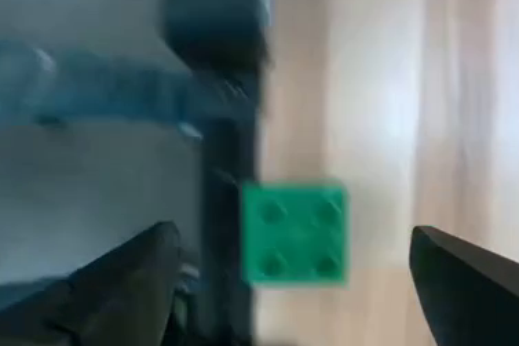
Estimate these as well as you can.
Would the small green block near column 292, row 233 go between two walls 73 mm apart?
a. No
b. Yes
b. Yes

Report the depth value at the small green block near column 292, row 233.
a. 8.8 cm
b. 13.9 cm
b. 13.9 cm

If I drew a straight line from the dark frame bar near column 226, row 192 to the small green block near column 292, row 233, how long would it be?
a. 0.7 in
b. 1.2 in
b. 1.2 in

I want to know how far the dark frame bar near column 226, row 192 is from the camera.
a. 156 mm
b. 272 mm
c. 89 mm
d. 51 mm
a. 156 mm

